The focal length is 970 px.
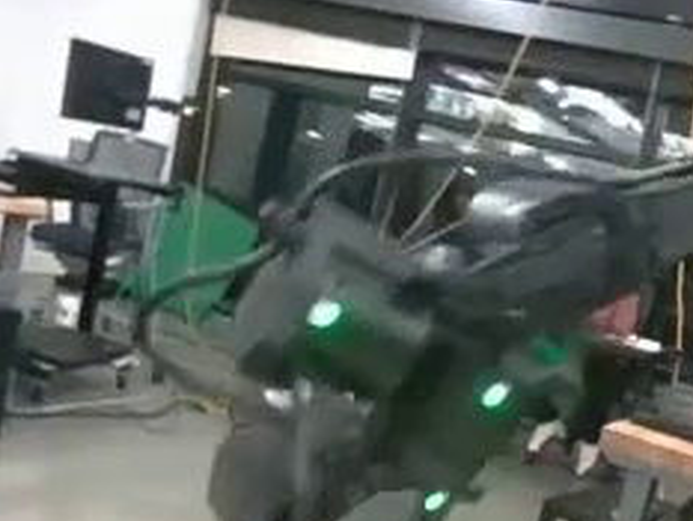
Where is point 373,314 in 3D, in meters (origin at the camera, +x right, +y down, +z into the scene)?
(0.012, 0.022, 0.397)

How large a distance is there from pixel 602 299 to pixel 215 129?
5.375 m

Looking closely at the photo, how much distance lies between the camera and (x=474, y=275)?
39.7 cm

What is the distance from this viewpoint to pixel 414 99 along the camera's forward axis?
16.821 feet

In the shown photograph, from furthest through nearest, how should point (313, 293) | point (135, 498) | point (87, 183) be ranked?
point (87, 183), point (135, 498), point (313, 293)

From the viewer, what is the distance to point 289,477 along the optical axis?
1.325ft

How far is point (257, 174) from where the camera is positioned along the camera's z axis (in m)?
5.529

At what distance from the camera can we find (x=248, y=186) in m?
5.550

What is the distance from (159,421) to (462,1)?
8.325ft

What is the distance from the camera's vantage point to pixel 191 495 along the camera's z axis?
11.500ft

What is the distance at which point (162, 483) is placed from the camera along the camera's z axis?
355.8cm

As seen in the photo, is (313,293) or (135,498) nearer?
(313,293)

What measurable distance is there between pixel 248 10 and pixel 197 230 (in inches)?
48.90

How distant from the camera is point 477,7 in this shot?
4975mm

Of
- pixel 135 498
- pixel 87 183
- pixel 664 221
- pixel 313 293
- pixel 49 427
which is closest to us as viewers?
pixel 313 293

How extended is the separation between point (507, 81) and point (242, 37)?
5.233ft

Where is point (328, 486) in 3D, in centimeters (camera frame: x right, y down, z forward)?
(-0.7, 9.5, 40.7)

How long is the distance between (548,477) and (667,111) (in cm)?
181.6

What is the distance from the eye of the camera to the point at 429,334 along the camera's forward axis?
0.404 meters

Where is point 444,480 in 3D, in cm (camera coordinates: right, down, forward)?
(4.3, 9.8, 42.1)

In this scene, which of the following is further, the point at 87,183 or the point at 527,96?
the point at 527,96

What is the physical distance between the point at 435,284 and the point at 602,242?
0.075 metres

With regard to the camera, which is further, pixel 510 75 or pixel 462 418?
pixel 510 75
